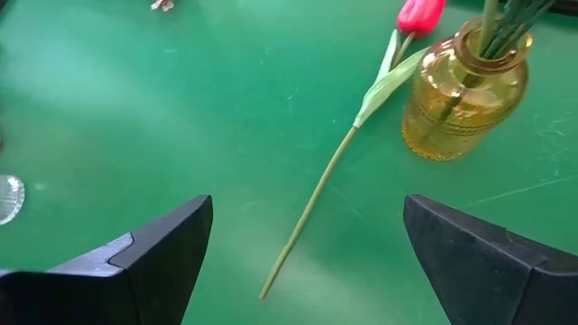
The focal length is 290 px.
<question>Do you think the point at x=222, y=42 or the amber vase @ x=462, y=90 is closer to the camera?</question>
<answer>The amber vase @ x=462, y=90.</answer>
